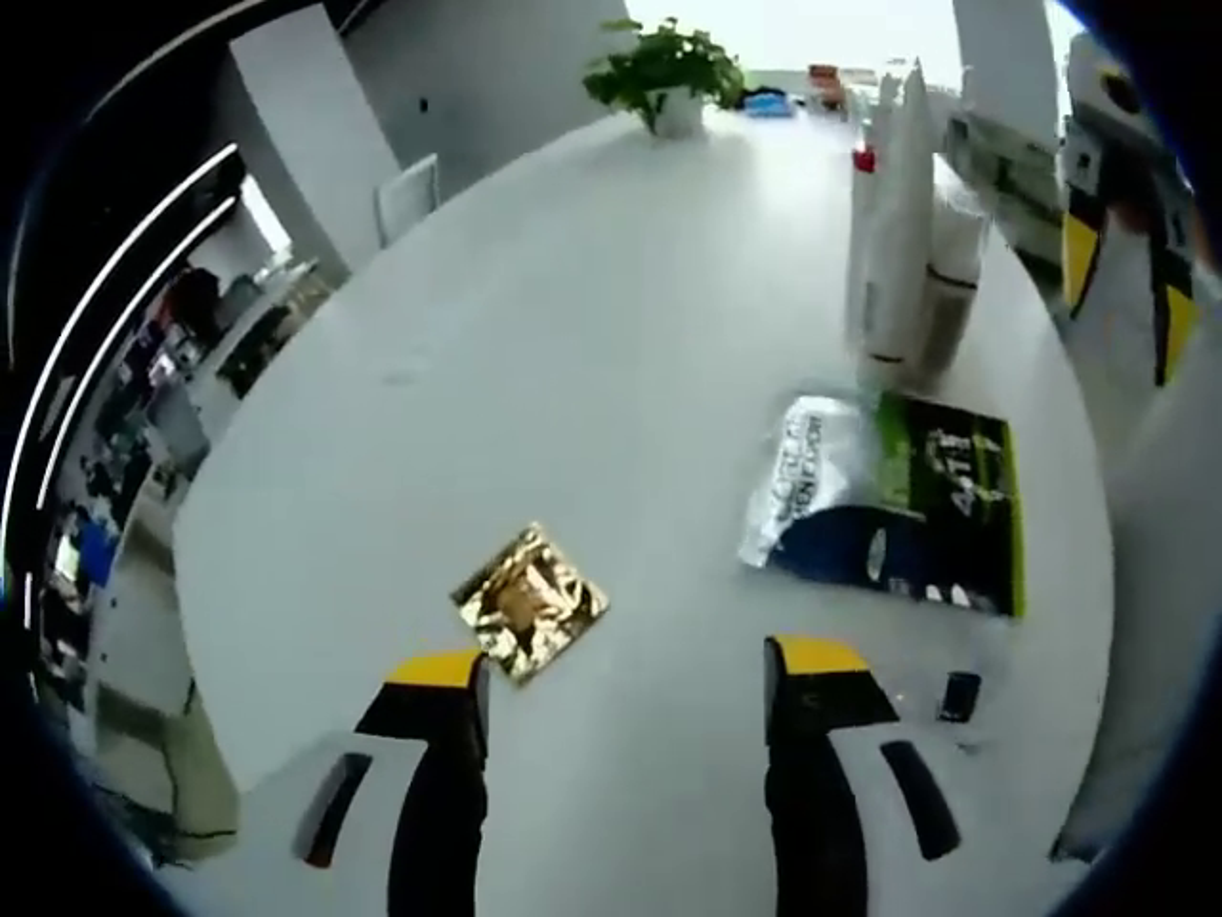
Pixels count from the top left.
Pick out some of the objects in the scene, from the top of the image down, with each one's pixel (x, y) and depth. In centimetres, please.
white plastic tube: [863, 157], 13.5 cm
white chair: [401, 203], 83.6 cm
white plastic tube: [898, 253], 12.8 cm
gold foil packet: [524, 608], 18.8 cm

